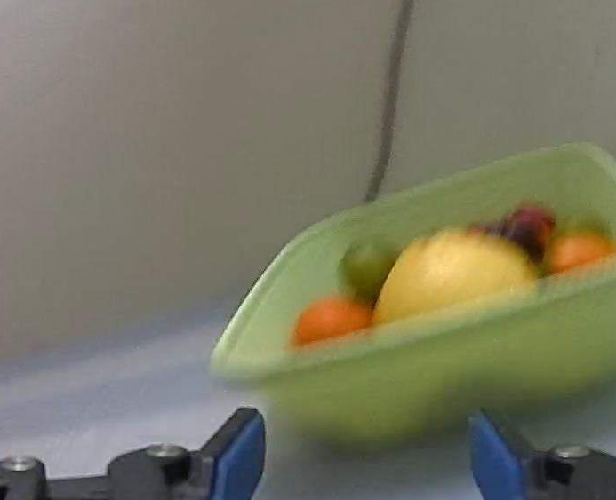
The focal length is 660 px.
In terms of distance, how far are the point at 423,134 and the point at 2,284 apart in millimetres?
406

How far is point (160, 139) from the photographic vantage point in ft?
1.639

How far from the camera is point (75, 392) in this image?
0.440 metres

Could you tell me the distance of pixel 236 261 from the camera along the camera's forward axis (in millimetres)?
526

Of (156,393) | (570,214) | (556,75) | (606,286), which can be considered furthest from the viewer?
(556,75)

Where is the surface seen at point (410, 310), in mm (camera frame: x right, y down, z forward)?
(35, 21, 228)

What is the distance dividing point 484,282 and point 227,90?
0.312m

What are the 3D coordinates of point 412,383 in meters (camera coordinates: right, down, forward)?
(0.034, 0.044, 0.216)

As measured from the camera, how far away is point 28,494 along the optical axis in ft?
0.259

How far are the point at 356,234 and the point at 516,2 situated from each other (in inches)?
8.00

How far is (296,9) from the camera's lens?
445mm

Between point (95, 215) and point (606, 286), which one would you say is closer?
point (606, 286)

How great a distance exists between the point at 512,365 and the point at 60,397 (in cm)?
34.7

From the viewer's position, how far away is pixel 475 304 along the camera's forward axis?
21.5cm

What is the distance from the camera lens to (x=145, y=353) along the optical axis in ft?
1.535

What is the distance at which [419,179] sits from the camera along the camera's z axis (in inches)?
18.70

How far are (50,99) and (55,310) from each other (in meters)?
0.193

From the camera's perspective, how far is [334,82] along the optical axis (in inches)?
18.11

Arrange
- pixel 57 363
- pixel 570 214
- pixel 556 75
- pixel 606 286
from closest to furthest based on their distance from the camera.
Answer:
pixel 606 286 → pixel 570 214 → pixel 556 75 → pixel 57 363

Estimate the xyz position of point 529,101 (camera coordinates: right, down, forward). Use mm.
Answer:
(154, -105, 438)

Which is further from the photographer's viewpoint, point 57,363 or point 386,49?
point 57,363

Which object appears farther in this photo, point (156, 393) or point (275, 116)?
point (275, 116)

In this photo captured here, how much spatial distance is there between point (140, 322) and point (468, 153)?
30.2cm
